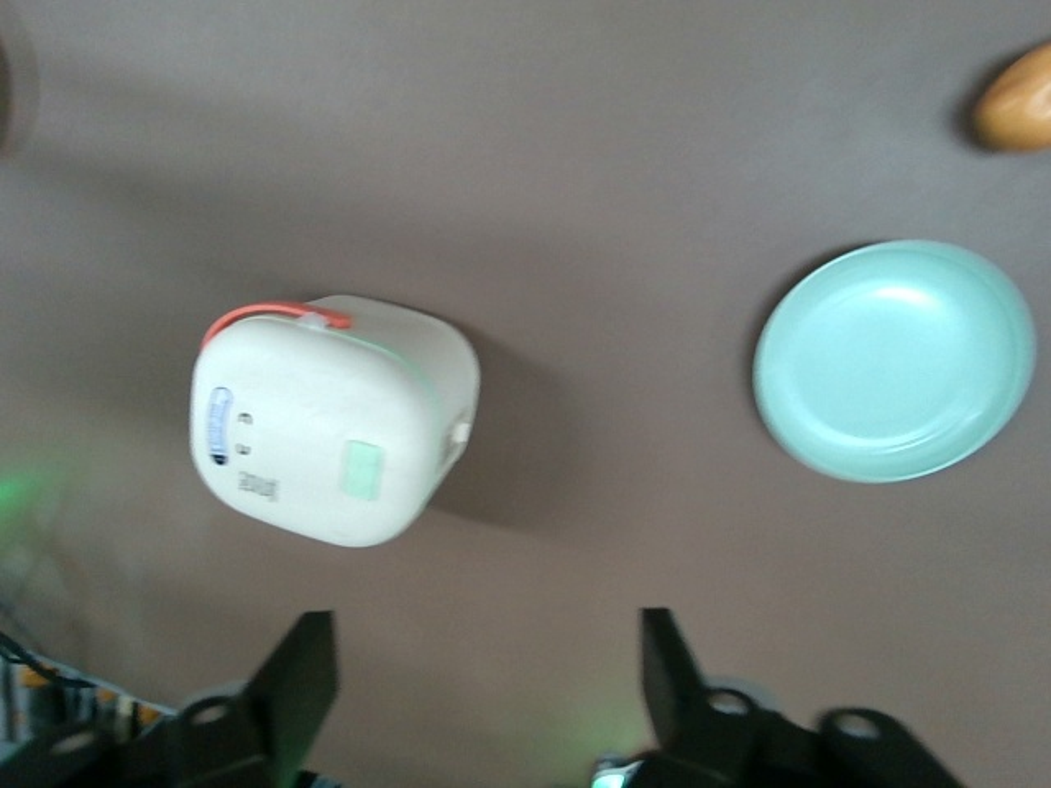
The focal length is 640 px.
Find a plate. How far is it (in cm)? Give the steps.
Location: (895, 360)
Edges: (841, 256), (946, 465)
Size in pixels = √((946 − 841)² + (465 − 256)²) = 234 px
True size ≈ 19.7 cm
Depth = focal length × true size ÷ size in pixels = 640 × 19.7 ÷ 234 = 53.9 cm
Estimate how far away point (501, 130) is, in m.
0.54
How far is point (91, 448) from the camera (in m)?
0.74
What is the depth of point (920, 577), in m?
0.58
